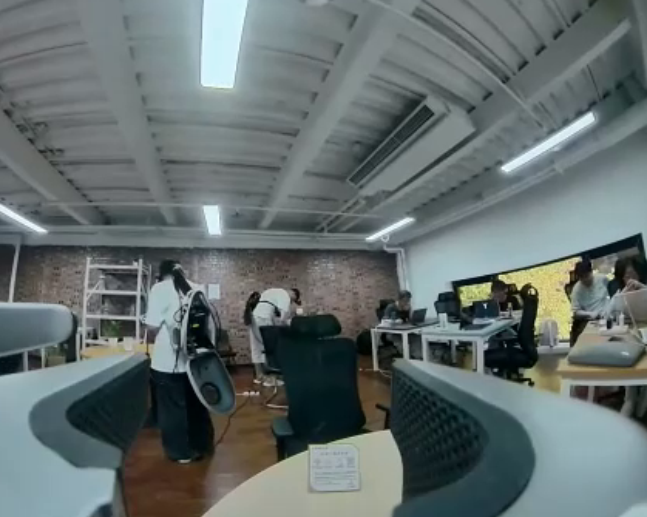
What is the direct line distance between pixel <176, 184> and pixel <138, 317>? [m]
2.09m.

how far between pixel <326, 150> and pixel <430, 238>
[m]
3.41m.

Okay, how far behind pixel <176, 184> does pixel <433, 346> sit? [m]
1.80m.

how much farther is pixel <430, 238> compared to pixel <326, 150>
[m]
2.42m.

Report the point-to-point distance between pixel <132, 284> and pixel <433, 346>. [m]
5.84m.

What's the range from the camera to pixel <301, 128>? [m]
2.17m.

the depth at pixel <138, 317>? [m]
2.71m.

